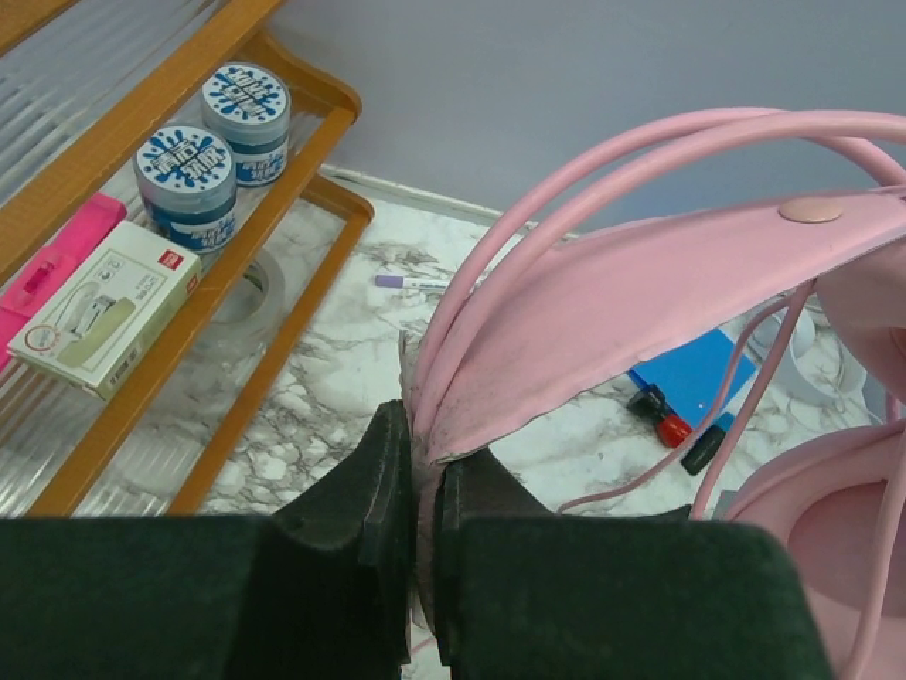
If the camera's far clipping plane were pulled steadily inward, which of the pink headphones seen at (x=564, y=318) or the blue notebook would get clipped first? Answer: the blue notebook
Were the small white box seen at (x=99, y=325) exchanged with an item placed at the very middle of the picture, in which direction, left or right, would the item be carried? Answer: left
Would the lens need a shorter focus distance for the blue notebook than for the pink headphones? Answer: no
Counting pixel columns from the left edge, does the blue notebook come before the middle column? Answer: no
